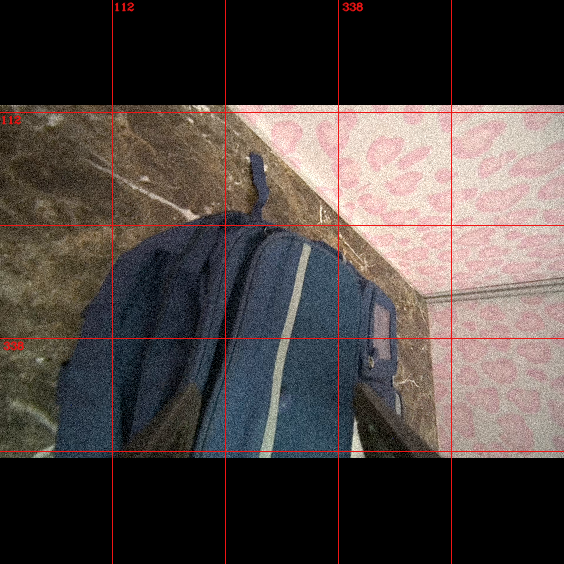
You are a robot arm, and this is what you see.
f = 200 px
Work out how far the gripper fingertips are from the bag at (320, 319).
Approx. 4.8 inches

